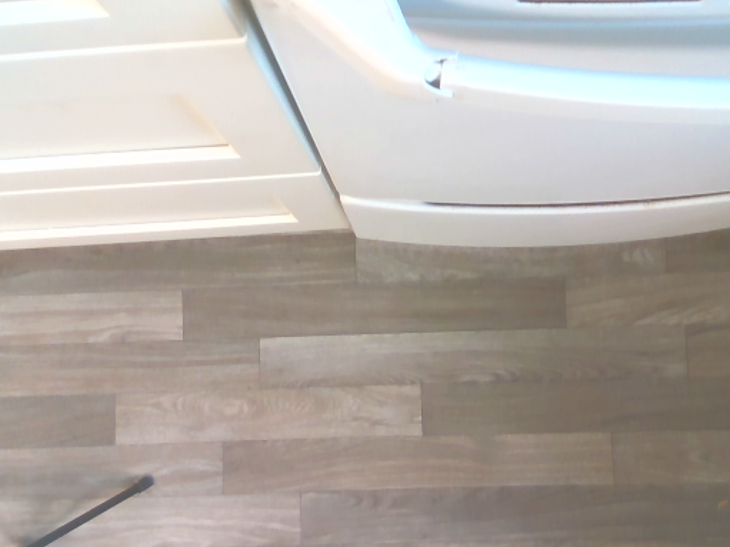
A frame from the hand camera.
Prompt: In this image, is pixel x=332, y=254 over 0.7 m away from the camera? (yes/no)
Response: Yes

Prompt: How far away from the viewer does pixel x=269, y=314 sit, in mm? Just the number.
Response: 1252

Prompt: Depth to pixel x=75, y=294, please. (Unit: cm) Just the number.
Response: 127.6

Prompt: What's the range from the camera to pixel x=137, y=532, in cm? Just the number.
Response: 124.6

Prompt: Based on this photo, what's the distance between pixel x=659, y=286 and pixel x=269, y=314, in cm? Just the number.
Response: 55.5

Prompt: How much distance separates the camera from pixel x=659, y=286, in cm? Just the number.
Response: 121.9

